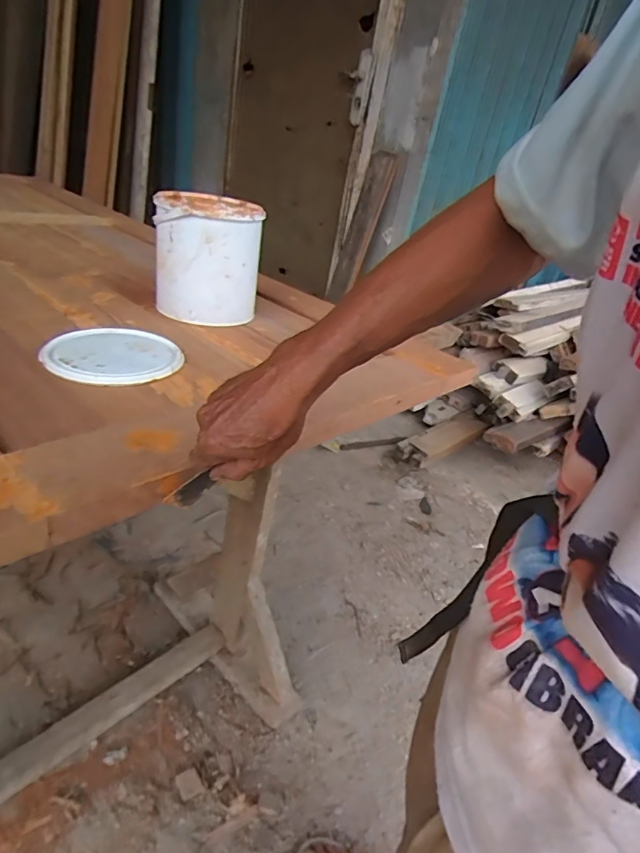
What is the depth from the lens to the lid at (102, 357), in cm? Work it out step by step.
Edge pixels: (38, 358), (185, 358)
Real span parallel to the image plane ≈ 20.3 cm
Apparent span = 185 - 38 = 147 px
Focal length ≈ 490 px
Distance = focal length * real span / apparent span = 490 * 20.3 / 147 = 67.7 cm
